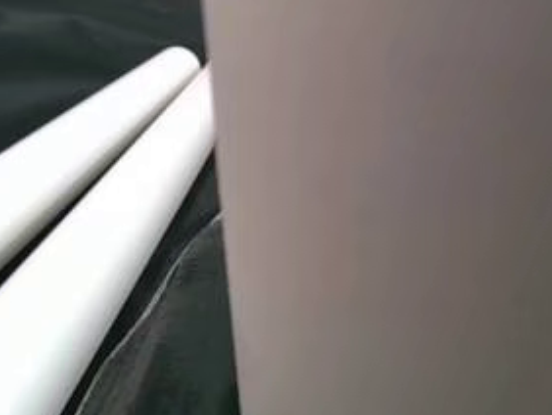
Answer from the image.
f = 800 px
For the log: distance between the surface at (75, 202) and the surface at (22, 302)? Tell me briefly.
77 millimetres or so.
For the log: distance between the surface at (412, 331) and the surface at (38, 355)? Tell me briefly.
165 millimetres or so.
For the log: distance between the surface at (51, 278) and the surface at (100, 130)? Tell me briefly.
106 millimetres or so.
